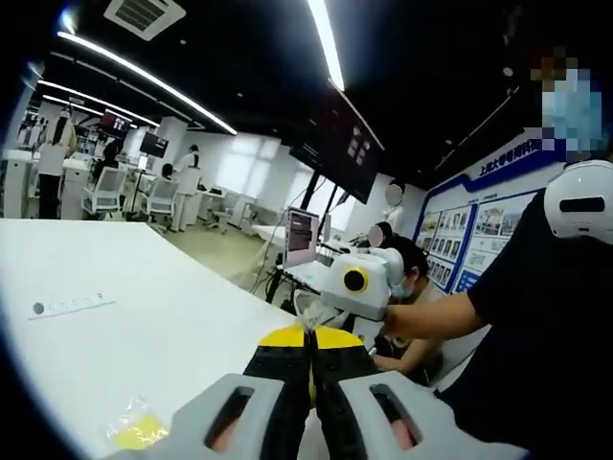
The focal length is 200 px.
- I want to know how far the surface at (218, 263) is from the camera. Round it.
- 266 cm
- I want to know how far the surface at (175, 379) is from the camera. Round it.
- 23 cm
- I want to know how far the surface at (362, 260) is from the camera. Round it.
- 20 cm
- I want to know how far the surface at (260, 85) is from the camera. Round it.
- 266 cm
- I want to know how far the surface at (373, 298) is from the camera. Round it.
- 19 cm
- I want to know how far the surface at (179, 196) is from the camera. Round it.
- 291 cm
